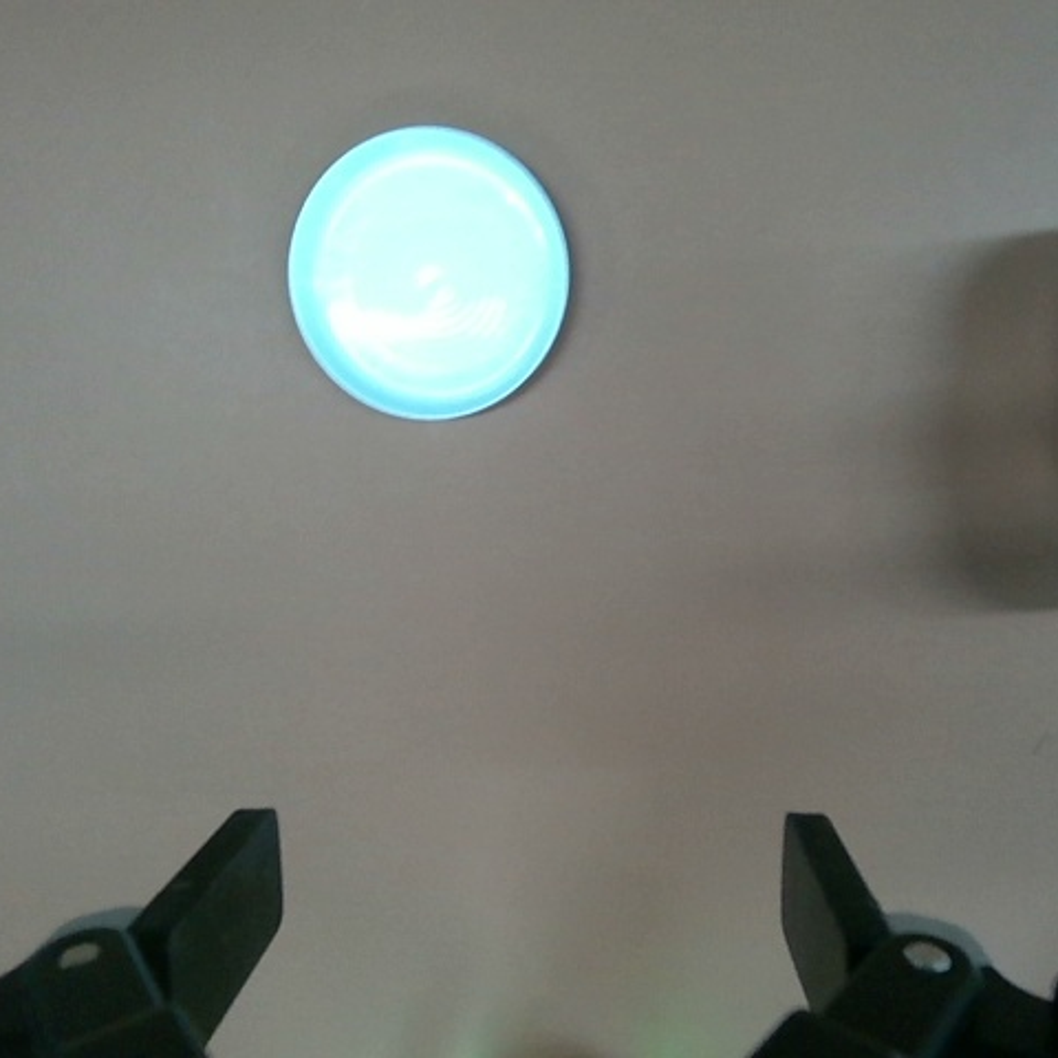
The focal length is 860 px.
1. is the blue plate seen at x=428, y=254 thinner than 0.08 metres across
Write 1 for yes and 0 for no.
0
